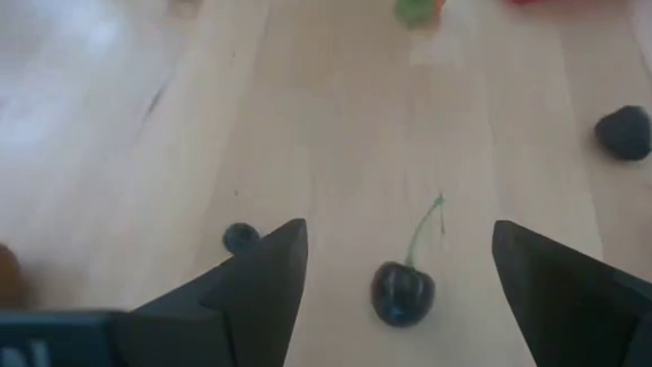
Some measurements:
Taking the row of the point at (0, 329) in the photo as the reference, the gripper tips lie above it.
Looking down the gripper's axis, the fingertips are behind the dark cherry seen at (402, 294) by 1.1 inches.
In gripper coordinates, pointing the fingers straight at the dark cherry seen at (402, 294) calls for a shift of 0.3 inches to the right and 1.5 inches down.
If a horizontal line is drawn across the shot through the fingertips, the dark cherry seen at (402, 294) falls below it.
